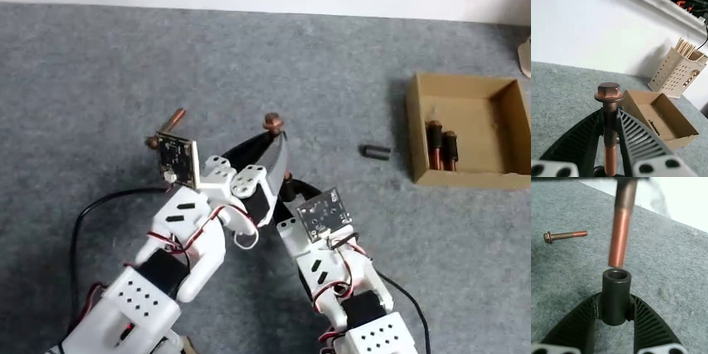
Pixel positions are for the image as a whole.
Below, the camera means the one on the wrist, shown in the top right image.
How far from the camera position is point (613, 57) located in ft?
1.774

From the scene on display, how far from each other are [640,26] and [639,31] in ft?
0.054

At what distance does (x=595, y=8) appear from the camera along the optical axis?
0.414m

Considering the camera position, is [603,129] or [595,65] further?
[595,65]

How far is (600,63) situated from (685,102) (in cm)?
37.8

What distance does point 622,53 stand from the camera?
21.53 inches

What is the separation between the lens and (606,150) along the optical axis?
0.126m

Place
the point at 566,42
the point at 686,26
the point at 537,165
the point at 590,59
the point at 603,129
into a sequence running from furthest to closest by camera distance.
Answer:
the point at 686,26
the point at 590,59
the point at 566,42
the point at 603,129
the point at 537,165

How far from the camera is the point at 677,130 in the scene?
46.0 cm

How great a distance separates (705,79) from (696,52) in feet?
1.158

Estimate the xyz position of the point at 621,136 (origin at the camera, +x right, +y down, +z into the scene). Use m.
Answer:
(0.001, 0.029, 0.100)

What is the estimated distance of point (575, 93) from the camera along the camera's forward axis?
39.8cm

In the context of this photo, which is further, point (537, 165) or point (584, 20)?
point (584, 20)

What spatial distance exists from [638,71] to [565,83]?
31.4 centimetres

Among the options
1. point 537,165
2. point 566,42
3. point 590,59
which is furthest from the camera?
point 590,59

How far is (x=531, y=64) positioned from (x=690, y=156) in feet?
1.474

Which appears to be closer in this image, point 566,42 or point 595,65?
point 566,42

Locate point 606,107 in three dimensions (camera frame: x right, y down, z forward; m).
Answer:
(-0.009, 0.013, 0.115)

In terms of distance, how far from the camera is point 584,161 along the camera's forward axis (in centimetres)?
8.1

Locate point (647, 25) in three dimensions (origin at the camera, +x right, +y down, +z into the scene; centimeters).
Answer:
(8.7, -19.5, 52.2)

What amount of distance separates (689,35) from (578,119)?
537 millimetres

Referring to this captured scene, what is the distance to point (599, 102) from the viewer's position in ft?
1.357

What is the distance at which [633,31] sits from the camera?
1.671 ft
